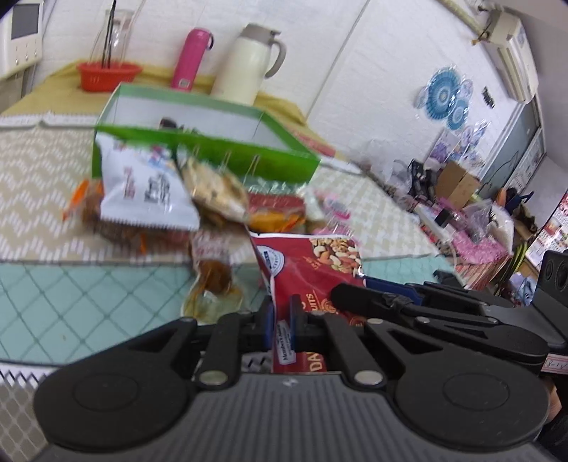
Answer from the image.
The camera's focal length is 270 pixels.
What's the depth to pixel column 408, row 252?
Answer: 41.4 cm.
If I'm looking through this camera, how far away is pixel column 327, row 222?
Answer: 30.4 cm.
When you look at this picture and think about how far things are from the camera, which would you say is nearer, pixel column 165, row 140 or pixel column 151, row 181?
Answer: Pixel column 151, row 181.
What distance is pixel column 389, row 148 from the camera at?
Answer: 112.8 cm.
